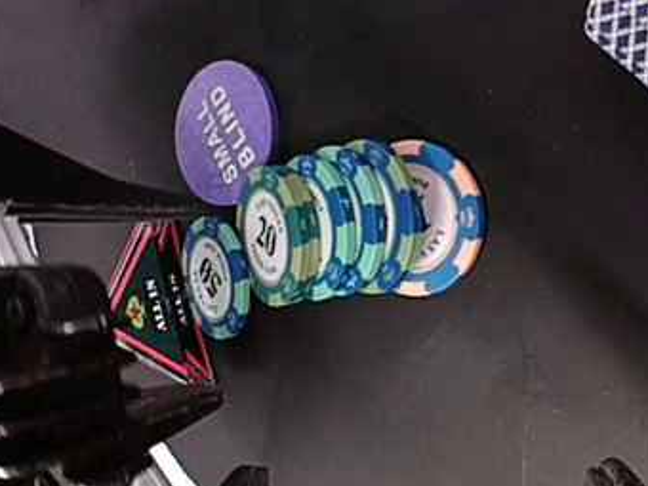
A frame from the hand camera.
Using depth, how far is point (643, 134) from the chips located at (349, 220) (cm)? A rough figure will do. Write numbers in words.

Seven centimetres.

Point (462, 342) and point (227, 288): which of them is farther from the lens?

Point (227, 288).

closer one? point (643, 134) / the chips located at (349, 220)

Point (643, 134).

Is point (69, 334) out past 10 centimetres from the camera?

No.

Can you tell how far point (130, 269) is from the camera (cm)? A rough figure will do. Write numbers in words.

Twenty-four centimetres.

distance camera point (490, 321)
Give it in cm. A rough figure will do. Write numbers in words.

Fifteen centimetres.

